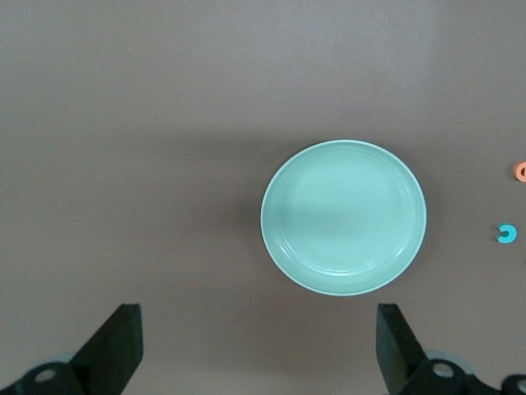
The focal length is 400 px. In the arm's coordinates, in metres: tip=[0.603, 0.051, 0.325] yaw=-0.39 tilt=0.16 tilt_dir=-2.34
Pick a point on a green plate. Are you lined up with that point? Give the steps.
Green plate: at (342, 219)
Where the gripper would land: (293, 149)
Error right in the image ≈ 0.060 m
Error up in the image ≈ -0.089 m
Image right, in the arm's axes = (cos(yaw), sin(yaw)) = (cos(-0.39), sin(-0.39)) = (0.925, -0.380)
Image up, in the arm's axes = (-sin(yaw), cos(yaw)) = (0.380, 0.925)
Move = error right · image right + error up · image up = 0.060 · (0.925, -0.380) + (-0.089) · (0.380, 0.925) = (0.022, -0.105) m
Goal = tip + move = (0.603, 0.051) + (0.022, -0.105) = (0.625, -0.054) m
Length of the move = √(0.022² + (-0.105)²) = 0.107 m
Lined up (within 0.02 m)? 0.107 ≥ 0.02, so no
